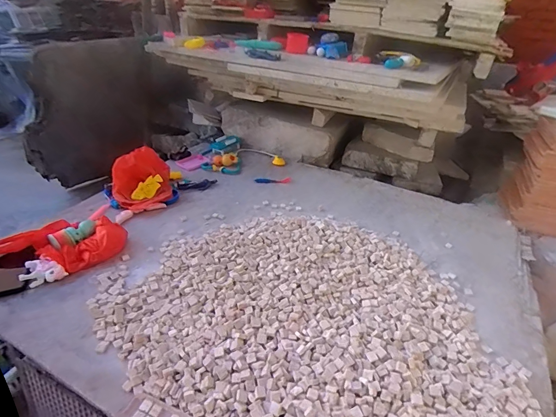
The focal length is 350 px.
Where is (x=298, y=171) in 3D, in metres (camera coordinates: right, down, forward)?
(0.075, -0.136, 1.306)

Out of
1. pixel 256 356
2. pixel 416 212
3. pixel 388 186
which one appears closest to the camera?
pixel 256 356

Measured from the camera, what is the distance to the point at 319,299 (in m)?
0.708

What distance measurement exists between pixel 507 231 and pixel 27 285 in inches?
47.53

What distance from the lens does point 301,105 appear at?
1.315 m

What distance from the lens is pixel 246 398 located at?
52.4 cm

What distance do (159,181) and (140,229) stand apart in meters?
0.181

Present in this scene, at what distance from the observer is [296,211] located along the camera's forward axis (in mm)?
1070

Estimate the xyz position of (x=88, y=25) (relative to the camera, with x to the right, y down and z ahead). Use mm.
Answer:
(-1078, -1040, 2002)

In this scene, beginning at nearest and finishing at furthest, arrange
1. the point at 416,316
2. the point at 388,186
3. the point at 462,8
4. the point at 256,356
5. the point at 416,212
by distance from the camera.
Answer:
the point at 256,356
the point at 416,316
the point at 462,8
the point at 416,212
the point at 388,186

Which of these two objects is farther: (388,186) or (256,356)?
(388,186)

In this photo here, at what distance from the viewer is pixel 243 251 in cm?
83.6

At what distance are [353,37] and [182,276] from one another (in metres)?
0.823

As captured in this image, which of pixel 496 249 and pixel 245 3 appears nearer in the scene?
pixel 496 249

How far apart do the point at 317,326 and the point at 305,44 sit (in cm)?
79.6

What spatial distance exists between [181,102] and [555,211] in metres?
1.377

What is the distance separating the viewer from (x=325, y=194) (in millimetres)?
1127

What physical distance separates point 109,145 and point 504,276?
1605mm

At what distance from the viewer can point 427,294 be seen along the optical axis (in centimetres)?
75.1

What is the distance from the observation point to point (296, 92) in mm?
1188

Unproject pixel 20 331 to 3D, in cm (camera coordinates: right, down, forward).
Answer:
(-45.5, 21.7, 62.3)

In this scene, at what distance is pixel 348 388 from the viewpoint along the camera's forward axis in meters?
0.536

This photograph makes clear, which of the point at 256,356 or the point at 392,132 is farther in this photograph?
the point at 392,132
